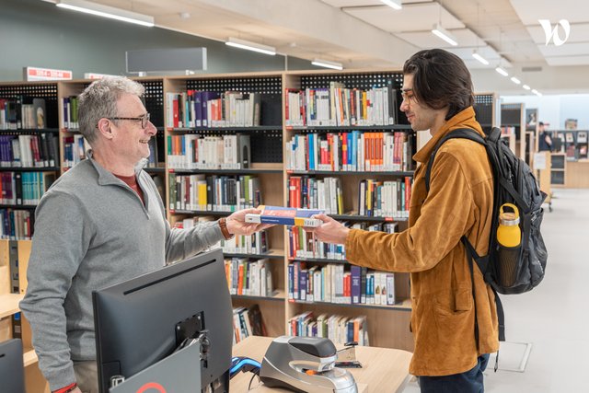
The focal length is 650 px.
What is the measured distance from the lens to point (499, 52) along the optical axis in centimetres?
1917

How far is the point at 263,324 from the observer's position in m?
5.43

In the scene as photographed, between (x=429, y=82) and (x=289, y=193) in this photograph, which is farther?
(x=289, y=193)

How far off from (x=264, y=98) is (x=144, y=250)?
3275 mm

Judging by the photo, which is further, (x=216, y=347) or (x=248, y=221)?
(x=248, y=221)

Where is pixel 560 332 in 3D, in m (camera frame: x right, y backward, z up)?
(2.40, -5.88, -1.23)

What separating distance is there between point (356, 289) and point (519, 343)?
1.62 meters

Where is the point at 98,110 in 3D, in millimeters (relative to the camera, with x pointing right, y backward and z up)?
(-644, -2133, 280)

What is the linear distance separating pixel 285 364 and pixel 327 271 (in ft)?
9.52

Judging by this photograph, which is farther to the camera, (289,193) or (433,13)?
(433,13)

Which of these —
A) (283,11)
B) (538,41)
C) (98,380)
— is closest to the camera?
(98,380)

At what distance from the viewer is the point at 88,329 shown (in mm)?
1979

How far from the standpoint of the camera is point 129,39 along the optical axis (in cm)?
1194

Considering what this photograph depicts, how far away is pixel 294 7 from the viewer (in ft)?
34.9

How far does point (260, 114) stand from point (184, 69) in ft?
5.28

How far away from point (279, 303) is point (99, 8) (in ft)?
14.2

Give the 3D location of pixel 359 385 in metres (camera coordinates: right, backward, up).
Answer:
(0.22, -2.16, -0.63)

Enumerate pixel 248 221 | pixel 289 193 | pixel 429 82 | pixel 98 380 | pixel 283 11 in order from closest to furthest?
pixel 98 380 < pixel 429 82 < pixel 248 221 < pixel 289 193 < pixel 283 11

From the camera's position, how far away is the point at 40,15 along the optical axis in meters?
9.80

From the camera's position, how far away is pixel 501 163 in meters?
2.00

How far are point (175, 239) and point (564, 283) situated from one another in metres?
6.53

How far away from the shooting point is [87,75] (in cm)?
935

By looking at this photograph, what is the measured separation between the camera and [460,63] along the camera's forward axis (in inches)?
80.6
